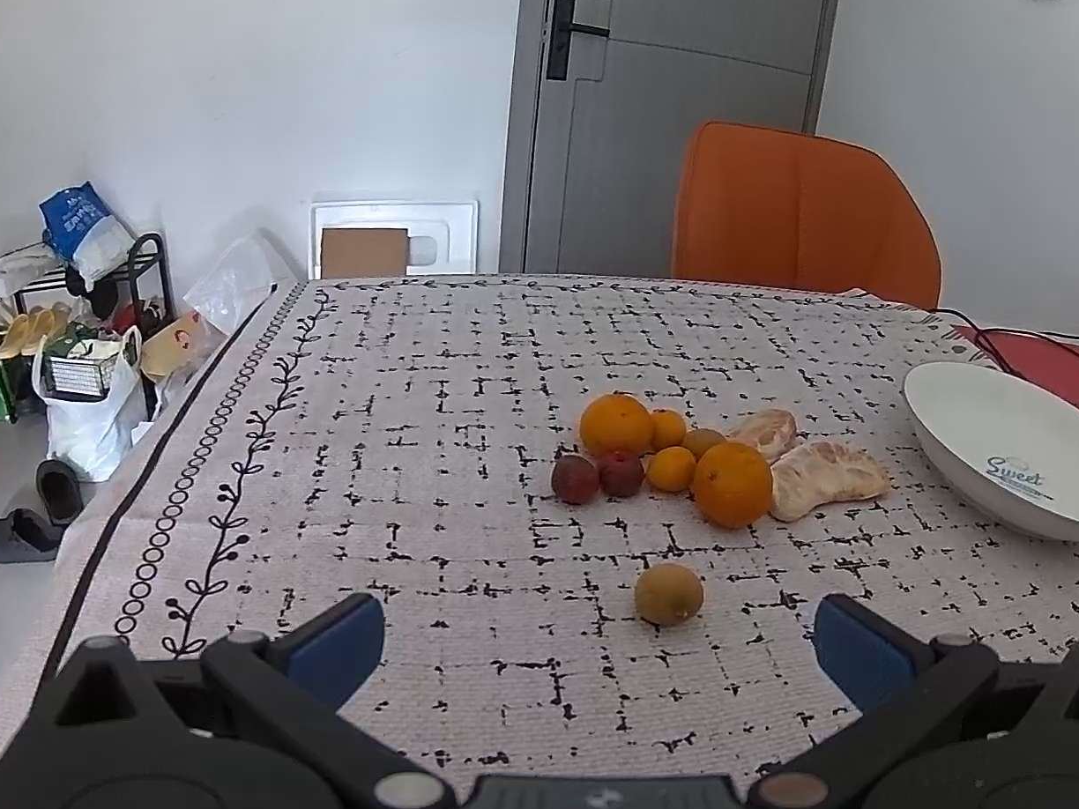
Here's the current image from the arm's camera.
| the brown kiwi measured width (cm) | 2.9 |
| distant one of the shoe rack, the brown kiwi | shoe rack |
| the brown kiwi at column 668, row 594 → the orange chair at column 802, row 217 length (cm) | 82.1 |
